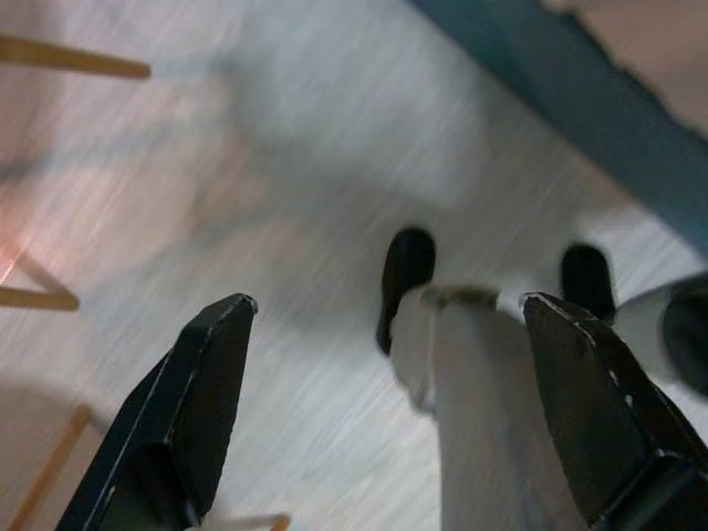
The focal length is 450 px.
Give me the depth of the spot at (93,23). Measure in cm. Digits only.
56.7
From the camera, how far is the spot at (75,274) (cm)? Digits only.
60.5
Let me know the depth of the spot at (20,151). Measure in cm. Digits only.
58.1
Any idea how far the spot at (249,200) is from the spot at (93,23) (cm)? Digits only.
29.4
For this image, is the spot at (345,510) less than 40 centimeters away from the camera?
no
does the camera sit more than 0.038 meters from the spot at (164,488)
yes
